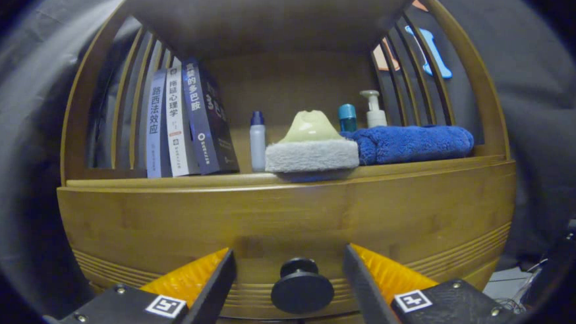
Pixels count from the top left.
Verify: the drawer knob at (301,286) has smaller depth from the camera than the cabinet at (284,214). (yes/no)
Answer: yes
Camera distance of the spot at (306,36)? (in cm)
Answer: Somewhere near 45.1 centimetres.
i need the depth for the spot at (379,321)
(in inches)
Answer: Roughly 2.4 inches from the viewpoint.
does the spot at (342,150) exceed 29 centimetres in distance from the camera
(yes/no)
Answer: no
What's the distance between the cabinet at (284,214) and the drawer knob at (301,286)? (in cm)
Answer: Looks like 5.5 centimetres.
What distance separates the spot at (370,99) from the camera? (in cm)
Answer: The camera is 44.0 centimetres from the spot at (370,99).
